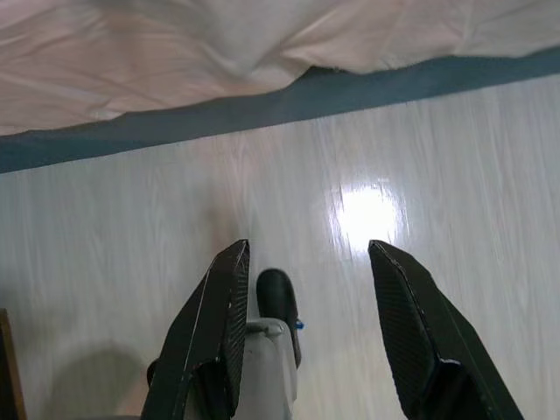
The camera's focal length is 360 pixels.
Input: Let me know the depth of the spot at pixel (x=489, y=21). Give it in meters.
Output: 0.357
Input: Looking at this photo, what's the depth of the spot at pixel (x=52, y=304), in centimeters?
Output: 64.6
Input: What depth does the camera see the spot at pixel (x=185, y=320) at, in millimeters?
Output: 77
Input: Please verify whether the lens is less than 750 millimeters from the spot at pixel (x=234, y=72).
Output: Yes
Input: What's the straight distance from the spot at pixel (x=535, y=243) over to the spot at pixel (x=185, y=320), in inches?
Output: 29.5
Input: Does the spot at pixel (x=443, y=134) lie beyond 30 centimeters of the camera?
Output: Yes
